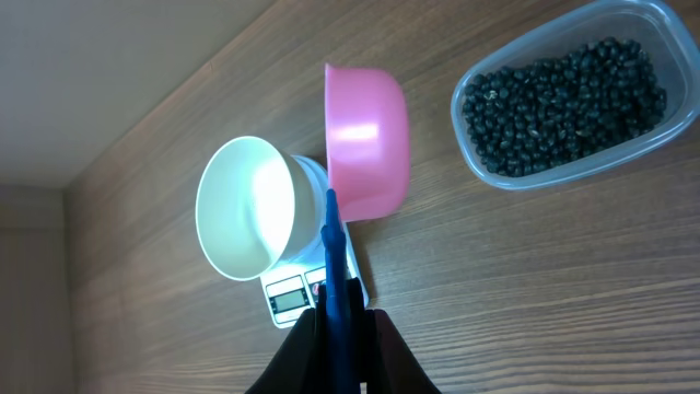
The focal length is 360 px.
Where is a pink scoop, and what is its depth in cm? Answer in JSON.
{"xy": [368, 148], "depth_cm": 13.7}
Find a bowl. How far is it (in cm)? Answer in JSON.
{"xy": [642, 21], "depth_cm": 25.5}
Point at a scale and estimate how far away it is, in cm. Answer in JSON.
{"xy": [292, 279], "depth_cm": 46.5}
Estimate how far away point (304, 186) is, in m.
0.40
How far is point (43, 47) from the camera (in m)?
0.52
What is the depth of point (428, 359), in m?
0.39
